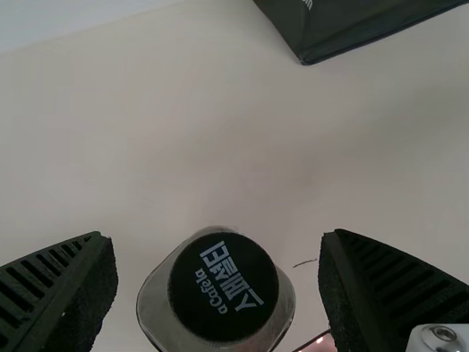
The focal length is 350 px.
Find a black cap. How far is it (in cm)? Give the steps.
Location: (222, 286)
Edges: (174, 263), (272, 312)
Apparent size = sqrt((272 - 174)^2 + (312 - 263)^2) = 110 px
Physical size ≈ 3.7 cm
Depth = focal length * physical size / apparent size = 350 * 3.7 / 110 = 11.8 cm
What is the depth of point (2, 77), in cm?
33.1
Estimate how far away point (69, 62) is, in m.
0.34
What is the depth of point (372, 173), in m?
0.34
